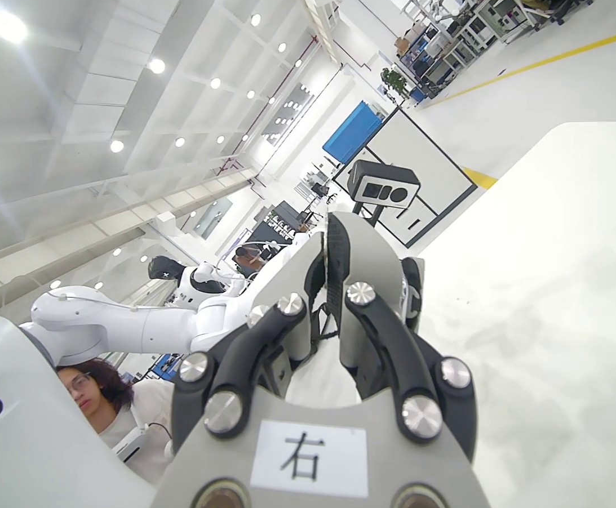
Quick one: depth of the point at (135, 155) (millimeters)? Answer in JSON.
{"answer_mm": 4226}
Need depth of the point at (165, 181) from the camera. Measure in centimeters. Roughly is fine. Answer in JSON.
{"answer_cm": 530}
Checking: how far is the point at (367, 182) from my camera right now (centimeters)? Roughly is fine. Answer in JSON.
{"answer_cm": 25}
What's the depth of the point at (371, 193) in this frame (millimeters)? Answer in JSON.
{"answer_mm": 257}
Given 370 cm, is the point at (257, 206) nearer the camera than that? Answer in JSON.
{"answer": false}
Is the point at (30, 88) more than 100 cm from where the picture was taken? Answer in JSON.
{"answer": true}
